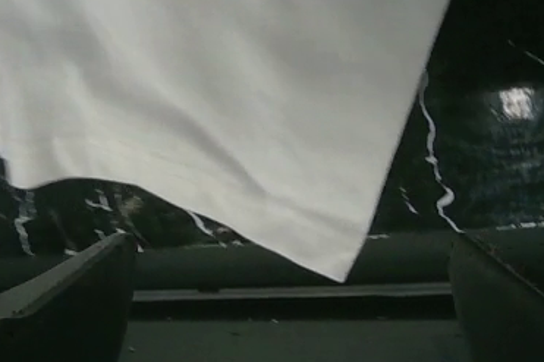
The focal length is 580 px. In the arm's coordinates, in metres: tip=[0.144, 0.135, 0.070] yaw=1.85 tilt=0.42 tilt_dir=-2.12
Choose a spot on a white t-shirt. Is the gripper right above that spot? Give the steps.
White t-shirt: pixel (185, 8)
Going straight down, the gripper lands at: (344, 137)
Offset right in the picture ≈ -0.054 m
Offset up in the picture ≈ 0.041 m
Picture right, in the arm's axes = (cos(yaw), sin(yaw)) = (cos(1.85), sin(1.85)) = (-0.276, 0.961)
Picture up, in the arm's axes = (-sin(yaw), cos(yaw)) = (-0.961, -0.276)
Move = offset right * picture right + offset up * picture up = -0.054 * (-0.276, 0.961) + 0.041 * (-0.961, -0.276) = (-0.024, -0.063) m
Target = tip + move = (0.144, 0.135) + (-0.024, -0.063) = (0.120, 0.072) m
Distance to move = sqrt((-0.024)^2 + (-0.063)^2) = 0.067 m
Lined up (within 0.02 m)? 0.067 >= 0.02, so no
